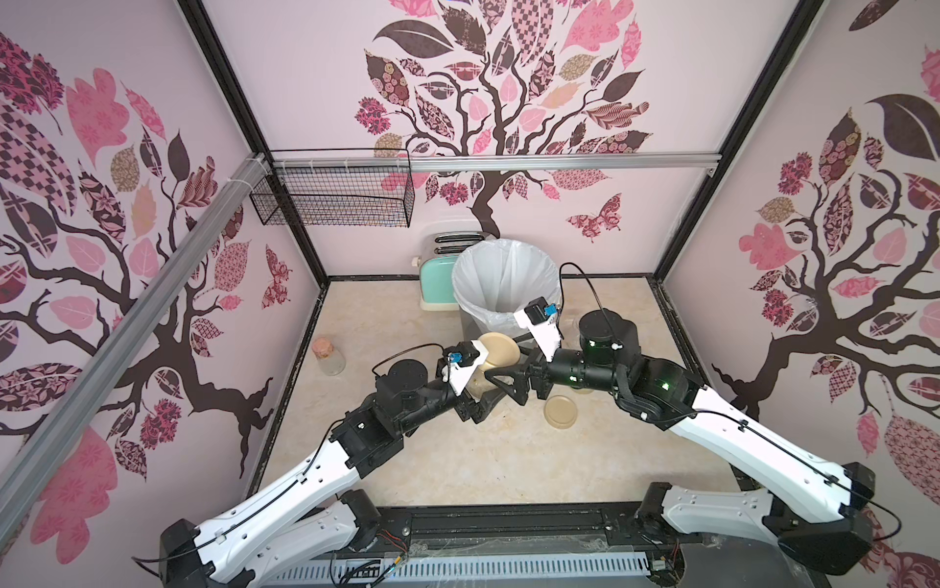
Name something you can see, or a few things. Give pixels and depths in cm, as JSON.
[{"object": "mint green toaster", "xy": [436, 268], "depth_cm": 102.5}, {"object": "small jar pink lid", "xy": [330, 358], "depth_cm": 93.8}]
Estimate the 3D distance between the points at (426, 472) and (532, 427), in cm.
28.2
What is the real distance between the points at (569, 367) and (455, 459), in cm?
46.4
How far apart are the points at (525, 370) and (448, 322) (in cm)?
62.0
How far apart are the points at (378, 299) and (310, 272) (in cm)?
25.1
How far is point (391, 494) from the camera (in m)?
0.803
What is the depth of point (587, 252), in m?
1.187
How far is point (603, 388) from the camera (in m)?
0.514
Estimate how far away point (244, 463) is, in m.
0.860
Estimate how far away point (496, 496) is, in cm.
80.1
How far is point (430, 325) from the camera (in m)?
1.105
